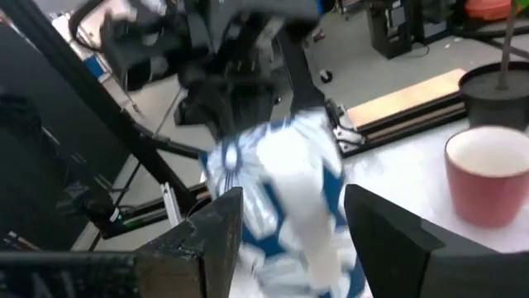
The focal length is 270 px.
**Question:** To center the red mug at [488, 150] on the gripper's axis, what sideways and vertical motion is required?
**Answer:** right: 27.3 centimeters, down: 6.2 centimeters

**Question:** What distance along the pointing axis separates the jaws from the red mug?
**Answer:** 21.9 centimeters

